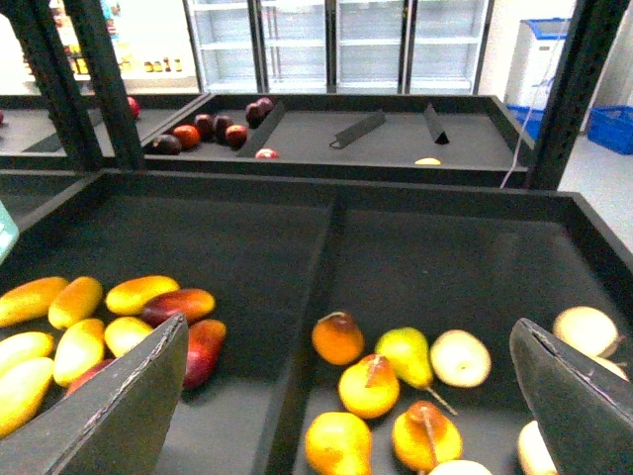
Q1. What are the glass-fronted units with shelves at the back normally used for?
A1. Displaying or storing goods

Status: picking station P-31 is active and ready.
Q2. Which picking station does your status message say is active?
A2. P-31

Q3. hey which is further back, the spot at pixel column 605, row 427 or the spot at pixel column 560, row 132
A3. spot at pixel column 560, row 132

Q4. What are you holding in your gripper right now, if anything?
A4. Nothing

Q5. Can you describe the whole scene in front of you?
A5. You are looking over black display bins with fruit in them, including elongated yellow and red ones on the left and rounder orange, yellow and cream ones on the right. Another black bin behind holds a few dark red and orange round items. Shelves stand in the background, with something blue at the right.

